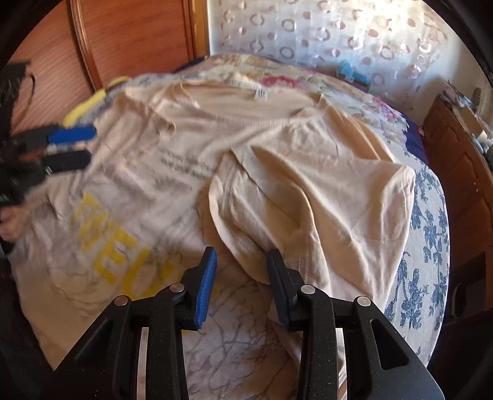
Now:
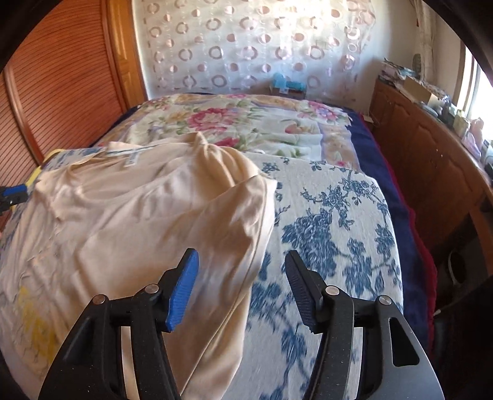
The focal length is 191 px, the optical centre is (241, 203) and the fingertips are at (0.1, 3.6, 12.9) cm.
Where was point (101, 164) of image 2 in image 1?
[218, 90]
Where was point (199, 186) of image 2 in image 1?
[339, 138]
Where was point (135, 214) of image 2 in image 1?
[283, 139]
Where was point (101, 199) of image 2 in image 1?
[234, 118]
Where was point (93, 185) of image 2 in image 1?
[213, 105]
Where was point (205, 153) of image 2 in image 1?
[338, 114]
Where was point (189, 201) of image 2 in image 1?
[334, 145]
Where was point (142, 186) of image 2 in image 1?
[283, 119]
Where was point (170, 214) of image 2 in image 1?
[322, 149]
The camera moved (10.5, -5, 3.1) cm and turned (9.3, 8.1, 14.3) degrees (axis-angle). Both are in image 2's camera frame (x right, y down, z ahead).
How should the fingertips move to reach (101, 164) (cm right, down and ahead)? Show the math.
In image 1: (218, 90)
Lens distortion: too large to triangulate
Depth ≈ 21.9 cm
Right of the camera ≈ -20.4 cm
Down from the camera ≈ -5.7 cm
From the fingertips = (right, down, depth) - fingertips = (-20.4, -5.7, 21.9) - (0.1, 3.6, 12.9) = (-20.5, -9.3, 9.0) cm
If I closed now, would that point be between the fingertips? no
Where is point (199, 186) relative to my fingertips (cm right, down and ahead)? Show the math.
In image 1: (339, 138)
Lens distortion: too large to triangulate
Depth ≈ 18.1 cm
Right of the camera = (x - centre x) * depth / focal length = (199 - 241) * 18.1 / 191 = -4.0 cm
Down from the camera = (y - centre y) * depth / focal length = (186 - 203) * 18.1 / 191 = -1.6 cm
From the fingertips = (right, down, depth) - fingertips = (-4.0, -1.6, 18.1) - (0.1, 3.6, 12.9) = (-4.1, -5.2, 5.2) cm
If I closed now, would that point be between the fingertips? no
